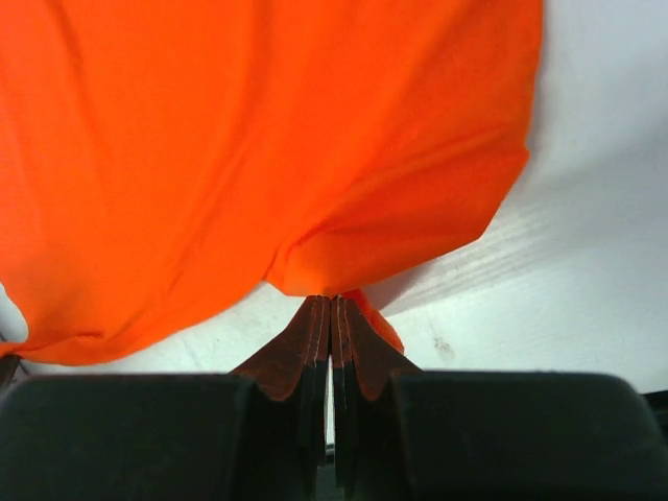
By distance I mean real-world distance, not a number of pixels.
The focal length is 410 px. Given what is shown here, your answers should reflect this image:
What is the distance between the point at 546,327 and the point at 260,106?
217 millimetres

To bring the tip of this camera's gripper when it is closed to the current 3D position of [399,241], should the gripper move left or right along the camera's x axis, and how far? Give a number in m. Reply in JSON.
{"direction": "right", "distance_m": 0.039}

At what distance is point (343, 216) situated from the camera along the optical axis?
0.775ft

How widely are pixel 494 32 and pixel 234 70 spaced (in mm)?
152

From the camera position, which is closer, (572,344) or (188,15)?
(572,344)

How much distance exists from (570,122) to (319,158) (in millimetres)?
135

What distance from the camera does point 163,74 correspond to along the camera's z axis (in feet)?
0.93

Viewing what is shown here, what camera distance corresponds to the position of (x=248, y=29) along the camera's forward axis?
0.797 feet

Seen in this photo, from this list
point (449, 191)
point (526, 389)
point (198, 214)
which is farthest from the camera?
point (198, 214)

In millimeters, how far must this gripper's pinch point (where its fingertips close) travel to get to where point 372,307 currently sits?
124

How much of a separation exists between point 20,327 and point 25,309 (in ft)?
0.19

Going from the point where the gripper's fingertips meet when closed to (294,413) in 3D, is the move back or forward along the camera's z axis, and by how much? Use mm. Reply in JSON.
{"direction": "back", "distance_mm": 101}

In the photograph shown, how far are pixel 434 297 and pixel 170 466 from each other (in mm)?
242

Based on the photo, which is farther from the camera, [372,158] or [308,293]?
[308,293]

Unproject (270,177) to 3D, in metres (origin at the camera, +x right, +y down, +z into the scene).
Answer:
(-0.041, -0.048, 0.275)

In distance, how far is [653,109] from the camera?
7.09 inches

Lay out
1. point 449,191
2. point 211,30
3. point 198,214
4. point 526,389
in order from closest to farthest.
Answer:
1. point 526,389
2. point 449,191
3. point 211,30
4. point 198,214

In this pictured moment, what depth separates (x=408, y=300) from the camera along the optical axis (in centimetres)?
26.6

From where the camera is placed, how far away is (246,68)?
25.2 cm

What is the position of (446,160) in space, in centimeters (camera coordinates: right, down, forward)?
(5.9, -4.6, 21.0)

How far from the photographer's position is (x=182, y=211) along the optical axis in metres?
0.32

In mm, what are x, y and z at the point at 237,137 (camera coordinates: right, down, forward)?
(-63, -75, 274)

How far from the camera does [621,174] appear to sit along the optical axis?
19.3 cm

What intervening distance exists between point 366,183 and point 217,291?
0.17 m

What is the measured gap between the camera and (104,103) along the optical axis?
1.040ft

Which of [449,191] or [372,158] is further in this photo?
[372,158]

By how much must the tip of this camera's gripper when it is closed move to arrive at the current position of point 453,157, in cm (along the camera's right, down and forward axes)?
(6.5, -6.6, 6.0)
